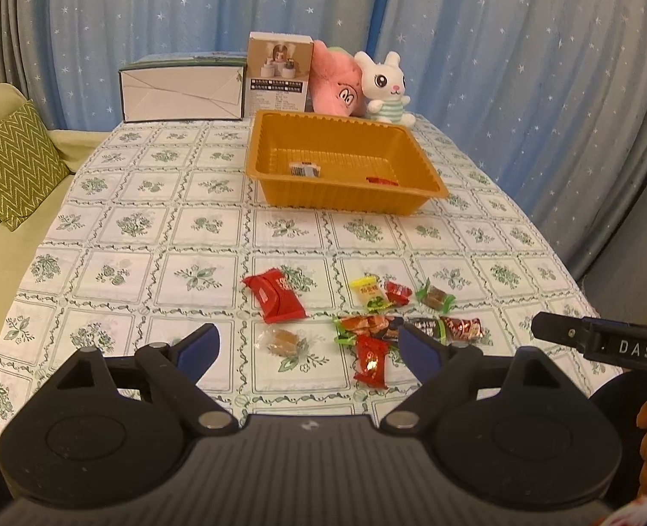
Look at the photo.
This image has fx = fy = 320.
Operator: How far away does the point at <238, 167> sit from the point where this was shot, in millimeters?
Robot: about 471 mm
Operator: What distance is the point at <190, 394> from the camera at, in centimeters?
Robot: about 6.8 cm
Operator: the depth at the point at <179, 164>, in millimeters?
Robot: about 451 mm
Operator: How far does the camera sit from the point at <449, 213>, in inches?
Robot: about 19.0 in
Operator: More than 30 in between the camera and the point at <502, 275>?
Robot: no
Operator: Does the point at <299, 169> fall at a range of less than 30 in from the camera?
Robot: yes
